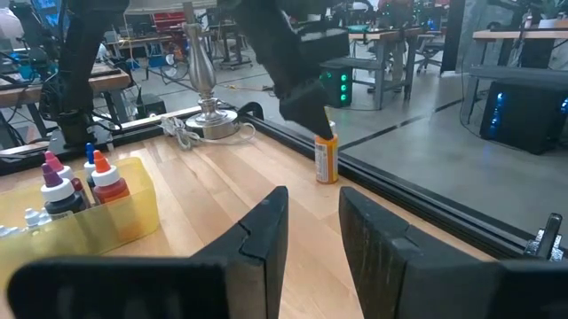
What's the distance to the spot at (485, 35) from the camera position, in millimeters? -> Around 2642 mm.
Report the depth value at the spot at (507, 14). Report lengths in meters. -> Around 3.008 m.
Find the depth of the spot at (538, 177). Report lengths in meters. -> Around 2.193 m.
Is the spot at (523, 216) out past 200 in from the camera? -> No.
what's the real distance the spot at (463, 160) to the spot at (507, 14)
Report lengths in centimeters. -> Around 180.2 cm.
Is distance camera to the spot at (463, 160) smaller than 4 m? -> Yes.
